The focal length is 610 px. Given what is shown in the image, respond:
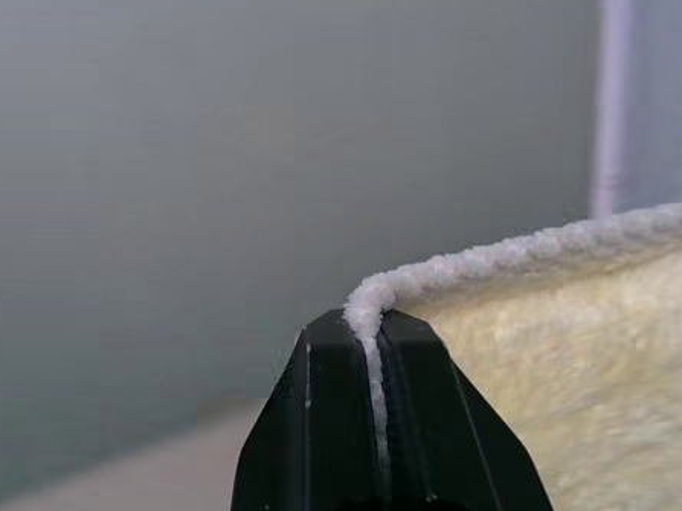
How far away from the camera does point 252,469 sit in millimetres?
67

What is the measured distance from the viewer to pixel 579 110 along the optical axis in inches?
35.19

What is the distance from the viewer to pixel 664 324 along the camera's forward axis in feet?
0.402

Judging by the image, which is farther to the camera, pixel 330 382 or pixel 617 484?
pixel 617 484

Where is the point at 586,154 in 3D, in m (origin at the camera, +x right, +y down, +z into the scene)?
(0.360, -0.148, 0.915)

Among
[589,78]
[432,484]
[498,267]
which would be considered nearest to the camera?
[432,484]

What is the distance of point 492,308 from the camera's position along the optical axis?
104 millimetres

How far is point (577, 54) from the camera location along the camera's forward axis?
879 millimetres

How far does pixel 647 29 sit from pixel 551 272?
3.054ft

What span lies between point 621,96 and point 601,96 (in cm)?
3.1

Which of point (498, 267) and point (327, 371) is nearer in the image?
point (327, 371)

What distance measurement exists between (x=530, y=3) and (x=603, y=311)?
82.6cm

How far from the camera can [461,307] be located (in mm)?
100

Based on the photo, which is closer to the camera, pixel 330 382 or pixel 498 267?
pixel 330 382

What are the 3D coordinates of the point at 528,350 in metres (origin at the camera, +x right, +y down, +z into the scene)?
(0.033, 0.017, 0.108)

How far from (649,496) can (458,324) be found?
0.177 ft

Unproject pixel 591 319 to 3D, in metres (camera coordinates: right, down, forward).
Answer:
(0.046, 0.012, 0.114)

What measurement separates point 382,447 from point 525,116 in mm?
854

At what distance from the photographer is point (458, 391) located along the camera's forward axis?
0.073 metres

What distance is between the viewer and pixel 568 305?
112 millimetres

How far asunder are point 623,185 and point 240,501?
3.281 ft

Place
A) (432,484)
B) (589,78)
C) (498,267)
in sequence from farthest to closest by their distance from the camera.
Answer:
(589,78), (498,267), (432,484)

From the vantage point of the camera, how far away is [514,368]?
0.107 metres
